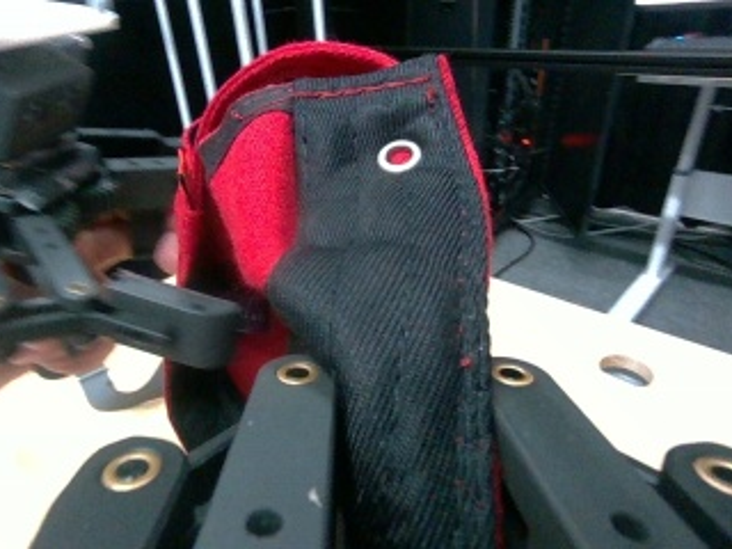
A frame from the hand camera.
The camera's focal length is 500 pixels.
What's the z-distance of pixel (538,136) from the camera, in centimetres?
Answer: approximately 205.8cm
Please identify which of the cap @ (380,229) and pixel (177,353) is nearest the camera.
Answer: the cap @ (380,229)
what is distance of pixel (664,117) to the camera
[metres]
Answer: approximately 1.927m
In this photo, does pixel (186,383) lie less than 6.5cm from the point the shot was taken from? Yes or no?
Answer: no
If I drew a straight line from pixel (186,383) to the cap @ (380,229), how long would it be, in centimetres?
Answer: approximately 10.2cm
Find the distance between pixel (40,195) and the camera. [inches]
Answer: approximately 6.8in
